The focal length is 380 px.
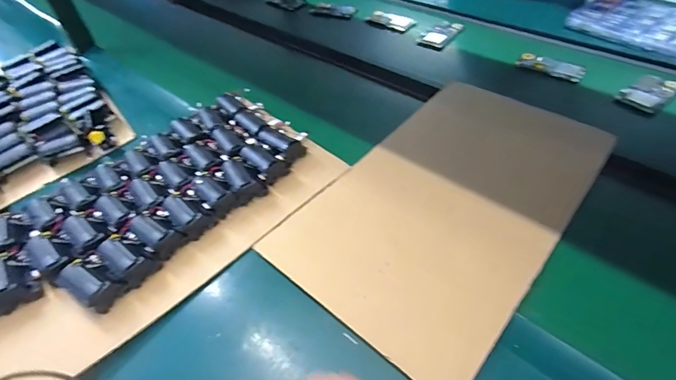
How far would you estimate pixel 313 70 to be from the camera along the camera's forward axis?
146.2 cm

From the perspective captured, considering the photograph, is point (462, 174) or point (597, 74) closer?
point (462, 174)

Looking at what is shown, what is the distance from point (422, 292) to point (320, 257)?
0.14 metres

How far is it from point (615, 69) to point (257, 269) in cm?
78.3

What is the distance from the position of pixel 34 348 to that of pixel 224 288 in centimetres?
21.6

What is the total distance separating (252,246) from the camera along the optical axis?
0.52 metres

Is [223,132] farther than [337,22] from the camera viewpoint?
No

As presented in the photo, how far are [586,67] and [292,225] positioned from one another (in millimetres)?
666

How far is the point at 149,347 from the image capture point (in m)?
0.45

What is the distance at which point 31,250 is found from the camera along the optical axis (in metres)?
0.49

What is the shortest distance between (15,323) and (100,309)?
101mm

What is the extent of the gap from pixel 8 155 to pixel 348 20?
0.80 metres

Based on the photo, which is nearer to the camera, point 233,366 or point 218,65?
point 233,366

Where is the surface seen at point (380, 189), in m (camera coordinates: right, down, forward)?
(0.066, -0.001, 0.588)

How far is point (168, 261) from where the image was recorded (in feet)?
1.68

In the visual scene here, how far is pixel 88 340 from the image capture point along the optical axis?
441mm

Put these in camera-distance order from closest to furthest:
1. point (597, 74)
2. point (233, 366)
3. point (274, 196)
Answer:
point (233, 366)
point (274, 196)
point (597, 74)

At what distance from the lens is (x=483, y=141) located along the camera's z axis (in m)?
0.60

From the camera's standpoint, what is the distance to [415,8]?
1.00 m

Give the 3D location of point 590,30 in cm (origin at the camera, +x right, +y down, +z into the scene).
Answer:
(56.2, -35.4, 83.5)

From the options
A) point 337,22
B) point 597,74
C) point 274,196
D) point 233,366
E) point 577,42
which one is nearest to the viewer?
point 233,366

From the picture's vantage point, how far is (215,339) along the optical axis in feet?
1.47

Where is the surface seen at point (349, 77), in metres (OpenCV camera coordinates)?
(0.043, -0.417, 1.400)
